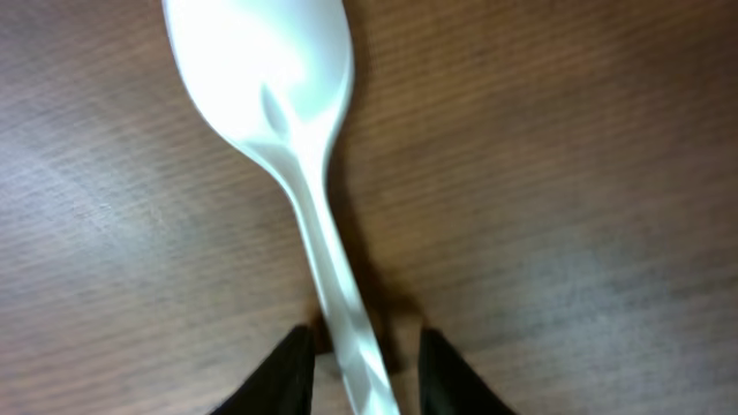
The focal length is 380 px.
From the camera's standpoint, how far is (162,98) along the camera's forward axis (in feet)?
0.29

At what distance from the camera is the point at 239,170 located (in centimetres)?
9.1

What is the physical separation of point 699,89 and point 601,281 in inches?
1.96

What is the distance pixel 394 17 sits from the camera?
0.272 feet

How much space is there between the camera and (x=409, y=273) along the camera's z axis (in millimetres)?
95

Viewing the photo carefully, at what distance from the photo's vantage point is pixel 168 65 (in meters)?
0.09

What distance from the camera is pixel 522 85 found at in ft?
0.28

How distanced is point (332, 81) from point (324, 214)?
0.100ft

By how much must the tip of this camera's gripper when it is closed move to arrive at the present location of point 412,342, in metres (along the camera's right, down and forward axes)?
(0.013, 0.001, 0.004)

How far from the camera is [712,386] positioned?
10.0 centimetres

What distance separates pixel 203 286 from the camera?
97mm

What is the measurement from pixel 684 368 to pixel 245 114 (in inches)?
5.13

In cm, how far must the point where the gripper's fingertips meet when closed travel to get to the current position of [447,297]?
2.4

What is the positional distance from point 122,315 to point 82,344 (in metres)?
0.01

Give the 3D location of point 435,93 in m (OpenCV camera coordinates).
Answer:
(0.016, -0.026, 0.086)

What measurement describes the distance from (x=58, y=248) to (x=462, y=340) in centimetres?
10.8

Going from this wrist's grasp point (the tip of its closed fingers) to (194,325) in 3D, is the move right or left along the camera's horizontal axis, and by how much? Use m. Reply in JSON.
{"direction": "left", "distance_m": 0.046}

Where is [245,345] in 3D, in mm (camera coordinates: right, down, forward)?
(-32, 37, 100)

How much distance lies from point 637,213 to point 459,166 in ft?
0.15

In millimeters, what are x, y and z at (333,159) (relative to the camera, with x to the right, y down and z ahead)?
(-8, -11, 90)

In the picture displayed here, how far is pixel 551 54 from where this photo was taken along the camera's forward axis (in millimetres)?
84

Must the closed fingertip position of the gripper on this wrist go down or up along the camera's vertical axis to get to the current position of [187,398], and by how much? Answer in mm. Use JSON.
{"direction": "down", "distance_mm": 19}
